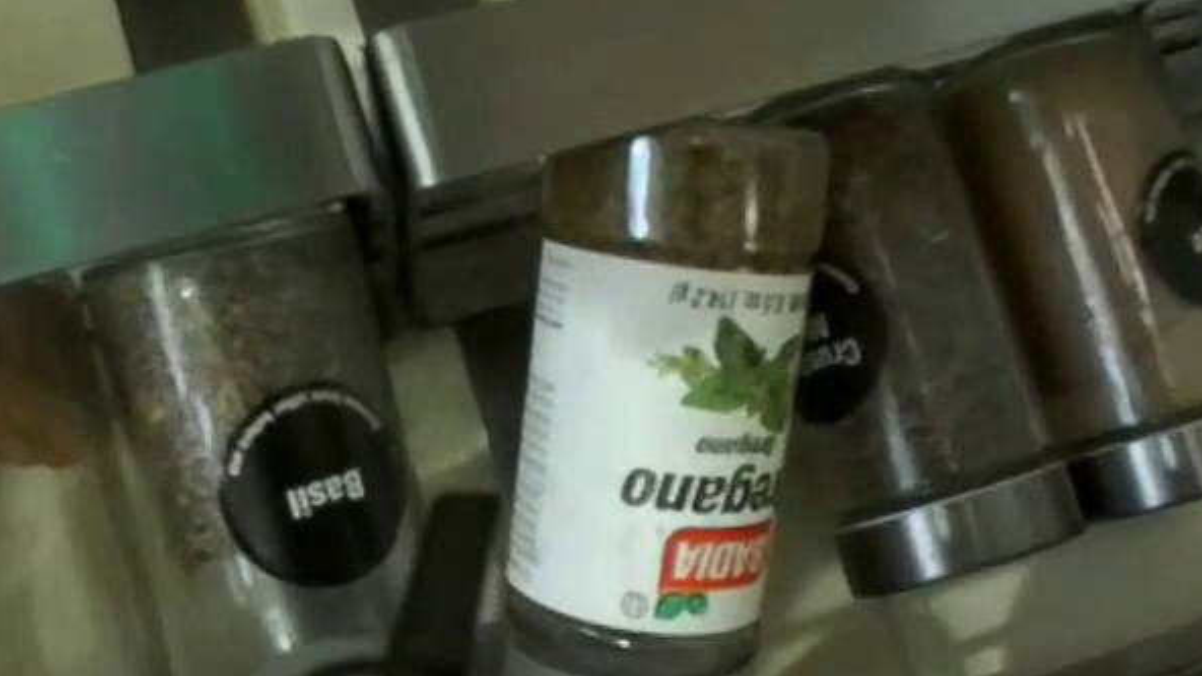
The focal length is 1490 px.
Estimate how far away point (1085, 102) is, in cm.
26.8
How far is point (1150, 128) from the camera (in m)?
0.268
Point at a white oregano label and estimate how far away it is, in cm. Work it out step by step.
Position in the image: (664, 342)
Edge pixels: (629, 631), (676, 266)
Size in the image = sqrt((676 - 629)**2 + (631 - 266)**2) = 368 px
Actual size ~ 5.6 cm
Distance = focal length * actual size / size in the image = 1490 * 5.6 / 368 = 22.7 cm
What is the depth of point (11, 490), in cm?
22.3
